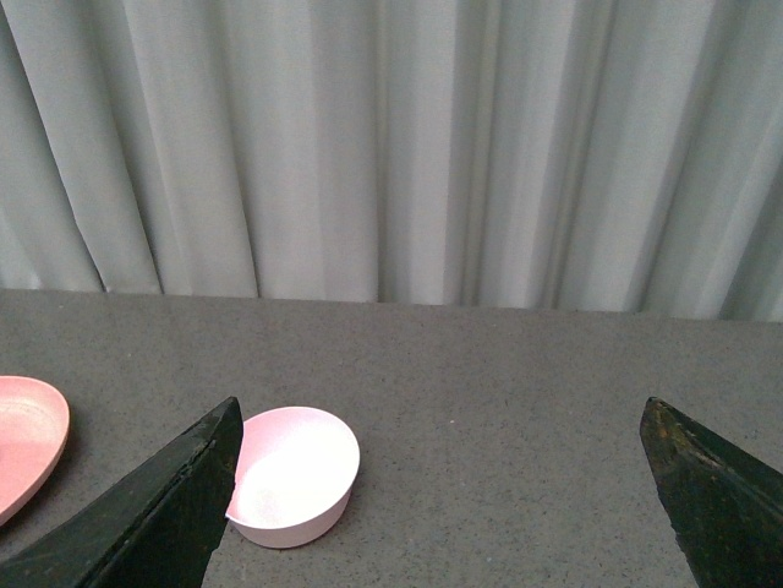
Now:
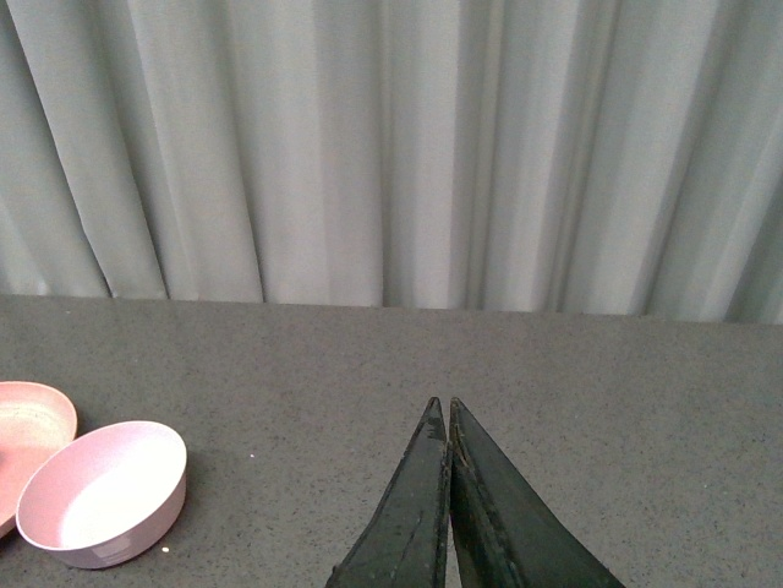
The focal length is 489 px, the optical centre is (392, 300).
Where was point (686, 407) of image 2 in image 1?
[680, 403]
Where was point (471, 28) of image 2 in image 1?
[468, 23]
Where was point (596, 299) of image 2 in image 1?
[591, 296]
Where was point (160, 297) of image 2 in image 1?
[154, 291]
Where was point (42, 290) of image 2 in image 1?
[34, 285]
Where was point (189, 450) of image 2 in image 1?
hidden
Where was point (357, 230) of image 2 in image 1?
[353, 226]
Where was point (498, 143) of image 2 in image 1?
[494, 139]
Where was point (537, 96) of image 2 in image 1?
[533, 92]
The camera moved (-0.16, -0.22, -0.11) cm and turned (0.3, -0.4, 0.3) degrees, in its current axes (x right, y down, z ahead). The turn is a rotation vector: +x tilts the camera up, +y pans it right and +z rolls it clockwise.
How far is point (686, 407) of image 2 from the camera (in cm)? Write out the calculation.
In image 1: (680, 403)
Lens distortion: small
Without the rotation = (680, 403) rotated by (-0.3, 0.4, -0.3) degrees = (685, 405)
Shift in y = 405 - 407 = -2 px, too small to triangulate
Depth by eye ≈ 52.2 cm
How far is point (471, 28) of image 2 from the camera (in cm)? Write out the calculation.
In image 1: (468, 23)
Lens distortion: small
Without the rotation = (468, 23) rotated by (-0.3, 0.4, -0.3) degrees = (470, 26)
Shift in y = 26 - 28 = -2 px, too small to triangulate
Depth by eye ≈ 52.8 cm
